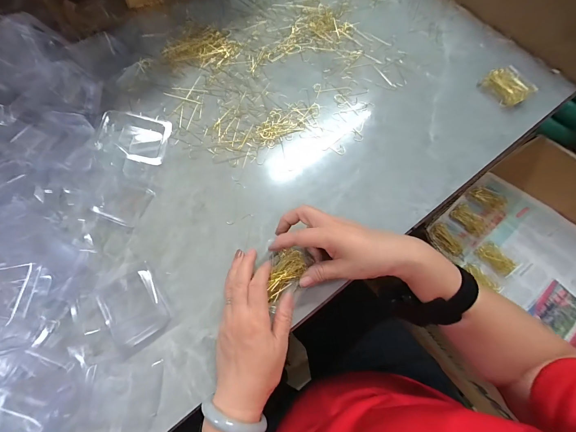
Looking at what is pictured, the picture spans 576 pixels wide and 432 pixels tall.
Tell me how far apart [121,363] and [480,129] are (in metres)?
0.59

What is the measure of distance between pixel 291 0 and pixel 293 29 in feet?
0.28

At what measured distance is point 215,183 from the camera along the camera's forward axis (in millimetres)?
389

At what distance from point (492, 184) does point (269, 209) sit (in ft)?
1.92

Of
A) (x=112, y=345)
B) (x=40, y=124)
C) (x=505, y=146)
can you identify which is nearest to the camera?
(x=112, y=345)

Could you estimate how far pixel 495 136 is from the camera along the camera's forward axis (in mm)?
419

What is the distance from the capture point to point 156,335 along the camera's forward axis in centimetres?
31.9

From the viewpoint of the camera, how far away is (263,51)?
0.48 meters

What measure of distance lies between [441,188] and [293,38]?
37.1 centimetres

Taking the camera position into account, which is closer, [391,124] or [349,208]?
[349,208]

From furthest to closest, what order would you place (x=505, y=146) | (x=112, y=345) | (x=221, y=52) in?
(x=221, y=52) → (x=505, y=146) → (x=112, y=345)

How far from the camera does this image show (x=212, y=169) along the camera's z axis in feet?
1.30

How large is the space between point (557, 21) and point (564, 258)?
44.8cm

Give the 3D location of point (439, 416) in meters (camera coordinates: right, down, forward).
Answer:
(0.137, 0.181, 0.244)

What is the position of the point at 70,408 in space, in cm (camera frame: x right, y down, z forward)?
(-23.2, 20.6, 29.0)

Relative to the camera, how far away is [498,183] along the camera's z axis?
63.5 centimetres

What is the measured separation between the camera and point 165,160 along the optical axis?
402 mm

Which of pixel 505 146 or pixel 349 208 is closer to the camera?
pixel 349 208

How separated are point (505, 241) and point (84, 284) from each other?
78.7cm

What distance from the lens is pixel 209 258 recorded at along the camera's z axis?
1.148 ft

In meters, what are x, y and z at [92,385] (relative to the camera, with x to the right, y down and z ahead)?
(-0.216, 0.188, 0.299)

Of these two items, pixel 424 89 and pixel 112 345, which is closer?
pixel 112 345

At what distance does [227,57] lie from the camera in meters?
0.47
